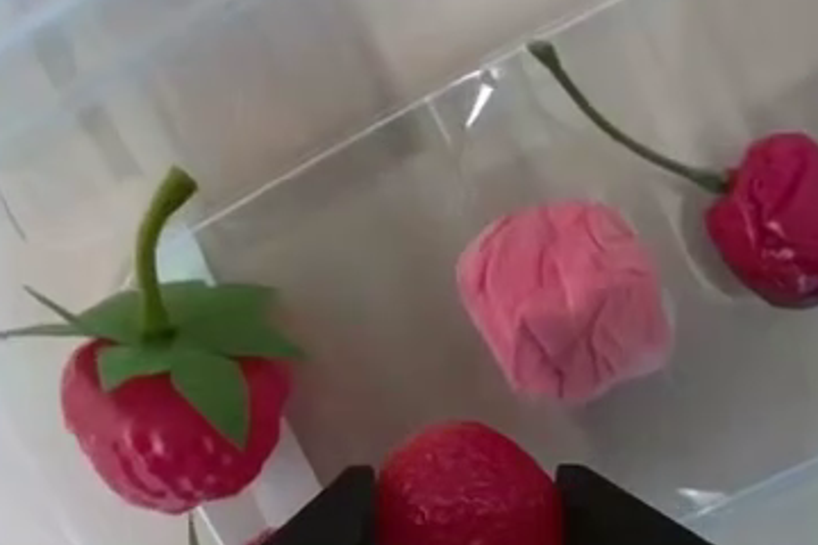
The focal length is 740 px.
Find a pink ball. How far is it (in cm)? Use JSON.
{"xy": [564, 303], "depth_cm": 10.8}
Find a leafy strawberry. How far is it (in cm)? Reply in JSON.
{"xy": [169, 423], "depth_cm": 10.5}
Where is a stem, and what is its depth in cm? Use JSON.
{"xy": [625, 139], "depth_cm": 11.5}
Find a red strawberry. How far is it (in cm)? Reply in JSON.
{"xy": [464, 502], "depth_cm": 9.4}
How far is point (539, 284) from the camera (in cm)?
10.8
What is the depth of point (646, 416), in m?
0.12
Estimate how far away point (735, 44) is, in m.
0.11
